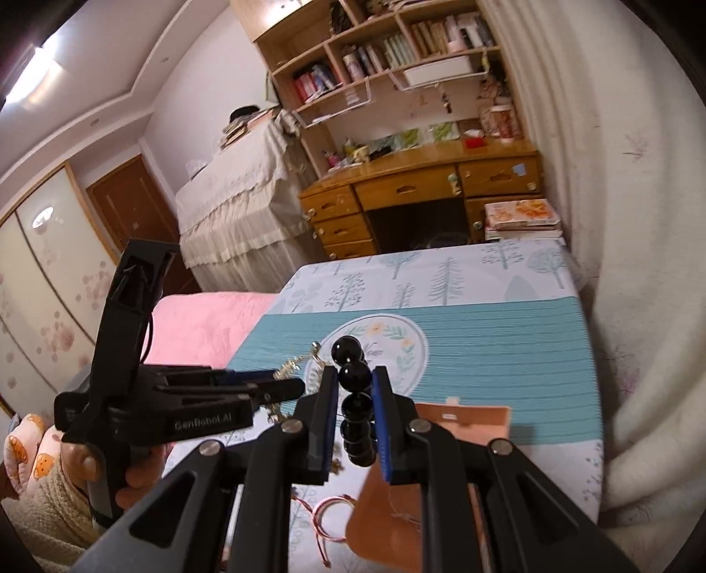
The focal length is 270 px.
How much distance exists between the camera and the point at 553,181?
716 mm

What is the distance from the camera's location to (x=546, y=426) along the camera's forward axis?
0.22 m

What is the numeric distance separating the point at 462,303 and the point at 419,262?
16.5 centimetres

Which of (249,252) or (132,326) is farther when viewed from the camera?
(249,252)

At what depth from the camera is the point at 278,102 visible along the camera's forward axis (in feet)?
3.90

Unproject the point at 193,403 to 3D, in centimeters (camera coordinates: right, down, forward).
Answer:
(-8.5, 5.3, 11.7)

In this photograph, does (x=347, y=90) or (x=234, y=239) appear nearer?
(x=347, y=90)

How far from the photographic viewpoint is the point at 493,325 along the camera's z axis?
1.187ft

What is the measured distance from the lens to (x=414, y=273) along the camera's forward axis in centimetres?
53.4

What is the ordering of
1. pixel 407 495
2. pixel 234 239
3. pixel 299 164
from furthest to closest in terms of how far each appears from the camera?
pixel 234 239 > pixel 299 164 > pixel 407 495

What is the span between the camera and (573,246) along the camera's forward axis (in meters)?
0.58

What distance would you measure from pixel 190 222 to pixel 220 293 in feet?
4.08

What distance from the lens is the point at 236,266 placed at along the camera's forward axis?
1826 millimetres

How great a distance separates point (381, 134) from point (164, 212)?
9.598 ft

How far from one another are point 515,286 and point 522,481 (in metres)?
0.42

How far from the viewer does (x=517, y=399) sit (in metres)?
0.26

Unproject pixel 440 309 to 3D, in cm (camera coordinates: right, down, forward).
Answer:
(14.2, 1.0, 43.2)

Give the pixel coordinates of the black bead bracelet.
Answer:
(355,410)

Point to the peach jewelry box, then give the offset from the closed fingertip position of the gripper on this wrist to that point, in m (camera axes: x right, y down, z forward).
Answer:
[463,419], offset (0.120, 0.091, 0.131)
